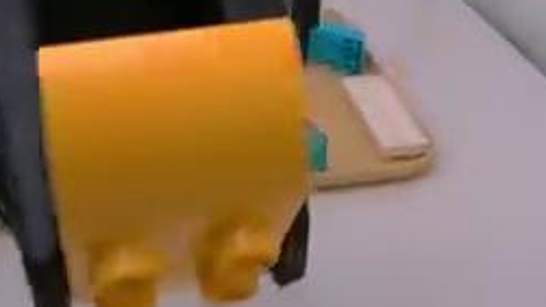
From where the picture was taken, the small block @ column 394, row 129 is about 0.57 m away.
From where the picture was taken, the yellow block @ column 172, row 129 is about 0.10 m away.
A gripper closing on the yellow block @ column 172, row 129 needs an opening of about 0.03 m.
distance from the small block @ column 394, row 129 to the yellow block @ column 172, row 129 is roughly 0.49 m
